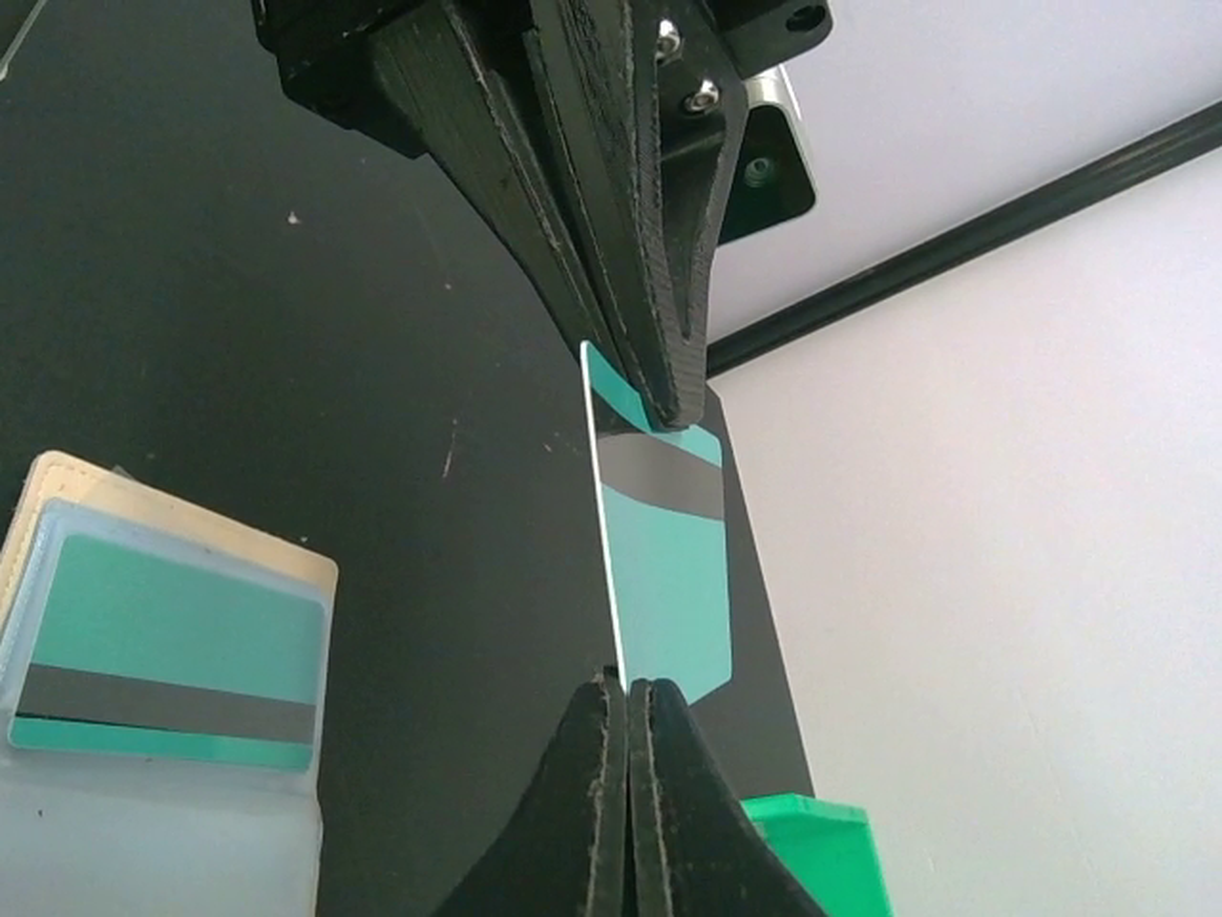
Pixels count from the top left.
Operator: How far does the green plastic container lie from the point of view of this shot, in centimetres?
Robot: 49.2 cm
